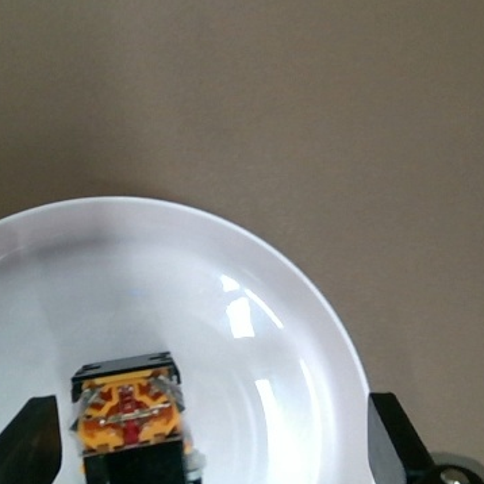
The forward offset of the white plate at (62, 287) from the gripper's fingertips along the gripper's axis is 2.2cm.
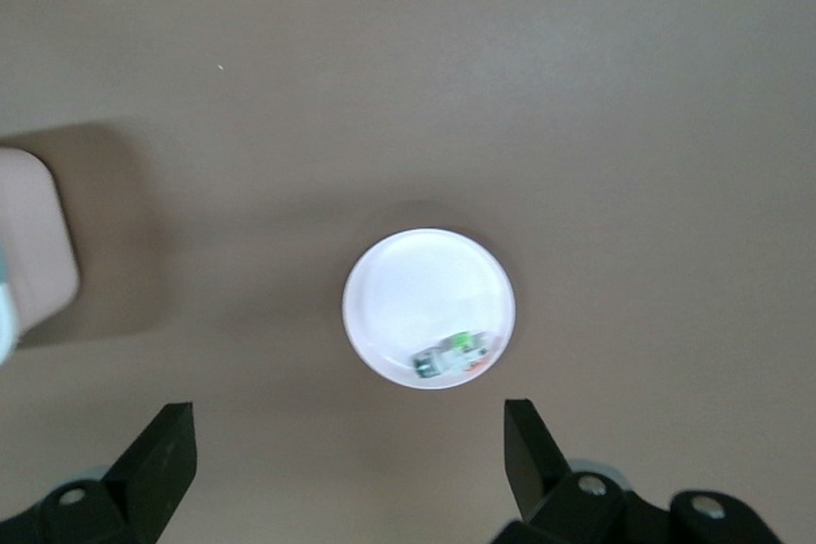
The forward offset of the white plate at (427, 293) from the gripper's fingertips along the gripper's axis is 40.9cm.
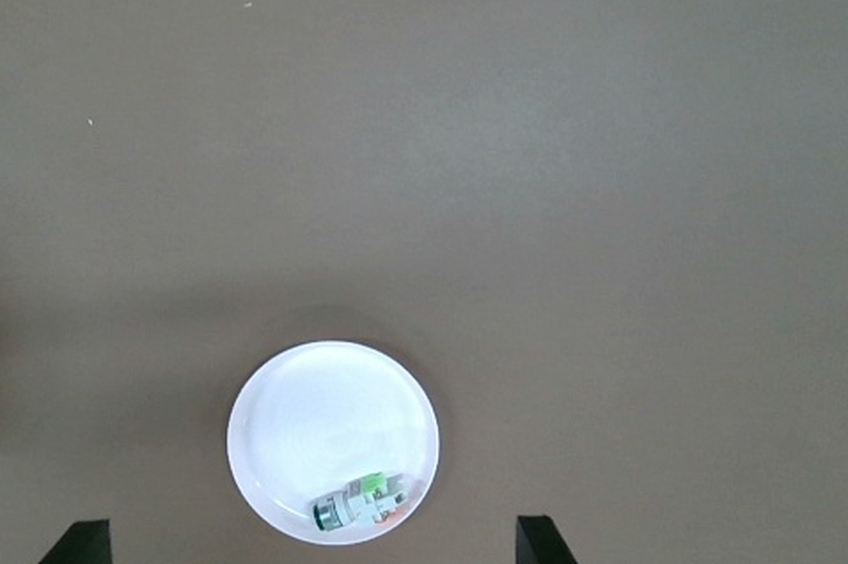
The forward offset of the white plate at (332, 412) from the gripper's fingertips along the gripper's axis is 42.7cm.
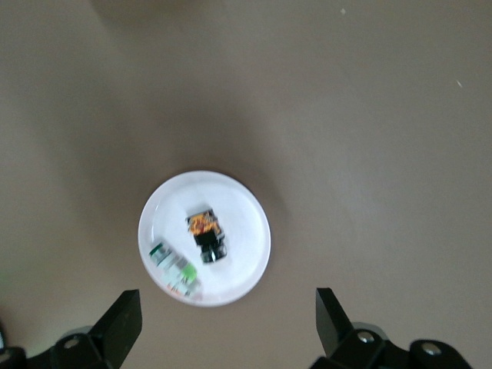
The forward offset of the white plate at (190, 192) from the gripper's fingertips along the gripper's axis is 24.6cm.
